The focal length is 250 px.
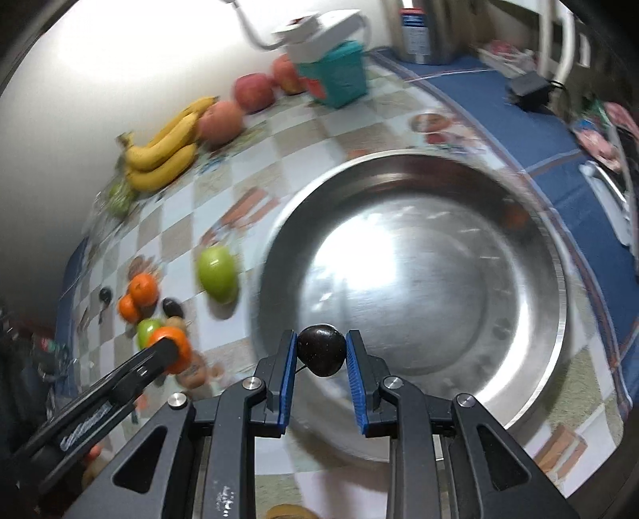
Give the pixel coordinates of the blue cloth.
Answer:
[559,159]

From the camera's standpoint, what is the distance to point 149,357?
117 millimetres

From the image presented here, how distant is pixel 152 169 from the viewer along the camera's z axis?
0.324m

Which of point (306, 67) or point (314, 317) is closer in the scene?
point (314, 317)

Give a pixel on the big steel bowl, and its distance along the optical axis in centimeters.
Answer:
[519,359], 12.2 centimeters

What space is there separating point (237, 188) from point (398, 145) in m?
0.190

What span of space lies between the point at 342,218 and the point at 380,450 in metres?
0.181

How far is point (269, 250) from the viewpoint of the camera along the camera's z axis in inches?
7.26

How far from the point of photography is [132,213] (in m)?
0.367

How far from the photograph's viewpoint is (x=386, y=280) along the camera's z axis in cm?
18.1

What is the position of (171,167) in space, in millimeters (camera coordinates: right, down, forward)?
(-239, -174, 320)

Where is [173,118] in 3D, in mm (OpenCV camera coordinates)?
(-255, -276, 311)

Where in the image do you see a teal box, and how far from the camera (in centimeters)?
(340, 76), 23.1 centimeters

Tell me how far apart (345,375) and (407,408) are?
109mm

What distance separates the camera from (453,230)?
17.6cm

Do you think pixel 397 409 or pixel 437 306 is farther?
pixel 437 306

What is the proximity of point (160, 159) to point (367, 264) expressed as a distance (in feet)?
1.211

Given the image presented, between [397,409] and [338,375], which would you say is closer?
[397,409]

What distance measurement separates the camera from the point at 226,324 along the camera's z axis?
21.2 cm

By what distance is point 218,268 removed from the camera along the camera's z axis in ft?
0.641

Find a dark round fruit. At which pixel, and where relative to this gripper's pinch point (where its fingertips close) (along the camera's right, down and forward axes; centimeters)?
(320, 350), offset (0.0, 0.0, -1.7)
